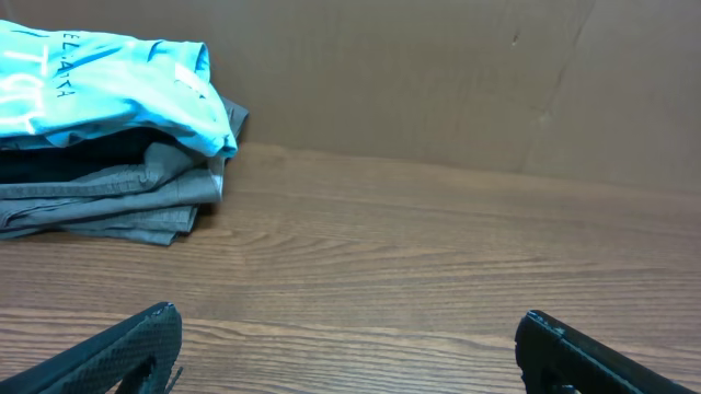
(1) Measure the sideways offset of the cloth at (x=93, y=85) from the jaws.
Solution: left: 243 millimetres
(2) In the gripper frame, how far must I translate up or down so I'm aligned with the cloth at (x=93, y=85)?
Solution: up: 21 millimetres
(3) How far in front of the tool tip does the cloth at (x=93, y=85) sit along the gripper's pointing direction, ignoring sideways offset?
Solution: ~273 millimetres
